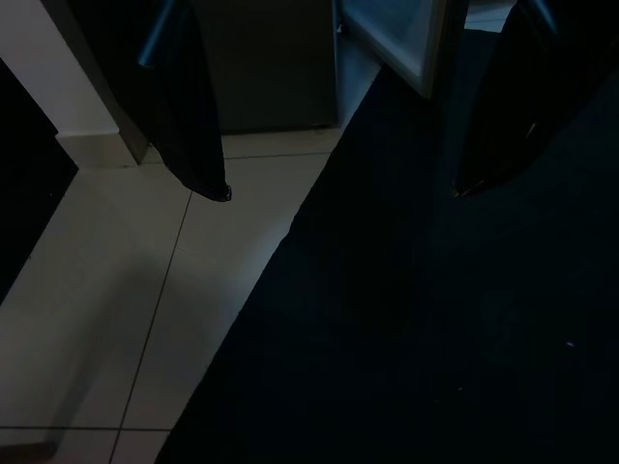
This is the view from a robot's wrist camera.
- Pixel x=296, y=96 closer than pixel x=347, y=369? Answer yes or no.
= No
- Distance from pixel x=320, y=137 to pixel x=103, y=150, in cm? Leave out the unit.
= 53.6
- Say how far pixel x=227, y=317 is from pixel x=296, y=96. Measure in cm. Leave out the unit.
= 53.2
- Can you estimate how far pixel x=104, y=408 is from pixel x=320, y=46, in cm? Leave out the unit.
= 79.8
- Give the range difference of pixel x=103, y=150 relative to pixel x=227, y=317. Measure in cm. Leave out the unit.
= 22.7
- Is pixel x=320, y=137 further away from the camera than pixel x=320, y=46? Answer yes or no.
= Yes
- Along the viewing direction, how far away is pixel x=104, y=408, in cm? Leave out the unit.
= 62.5
